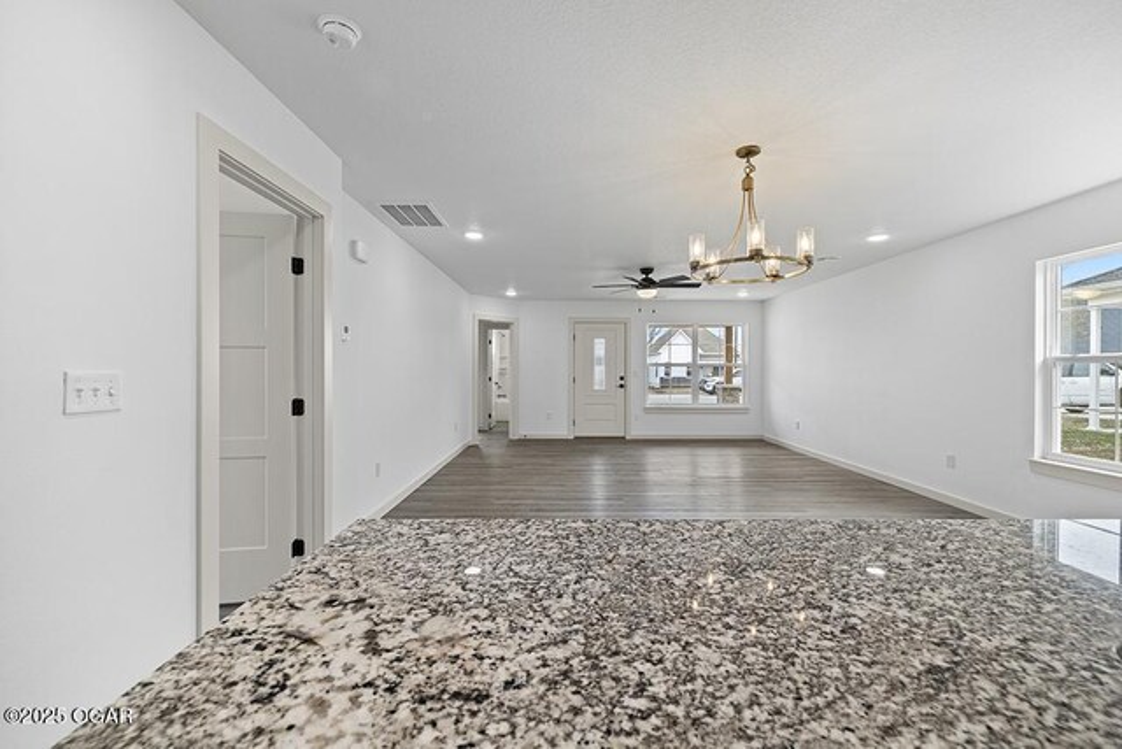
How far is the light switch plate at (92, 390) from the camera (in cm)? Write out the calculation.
Opposite edges: (63, 393), (121, 393)
Real size ≈ 15.9 cm
Size in the image = 121 - 63 = 58 px
Focal length ≈ 480 px
Distance = focal length · real size / size in the image = 480 · 15.9 / 58 = 131.6 cm
